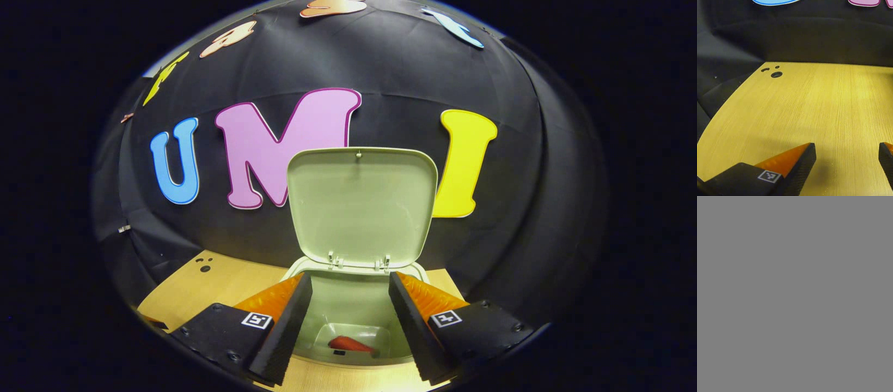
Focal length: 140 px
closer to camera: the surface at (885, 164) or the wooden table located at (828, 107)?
The surface at (885, 164), it seems.
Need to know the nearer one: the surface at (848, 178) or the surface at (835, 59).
The surface at (848, 178).
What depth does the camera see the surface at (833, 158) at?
Around 27.2 cm.
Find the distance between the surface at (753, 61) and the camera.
72.5 cm or so.
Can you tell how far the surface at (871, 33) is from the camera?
It's about 40.8 cm away.
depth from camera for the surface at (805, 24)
Looks like 46.8 cm.
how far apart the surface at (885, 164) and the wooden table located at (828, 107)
About 31.7 cm, straight-line.
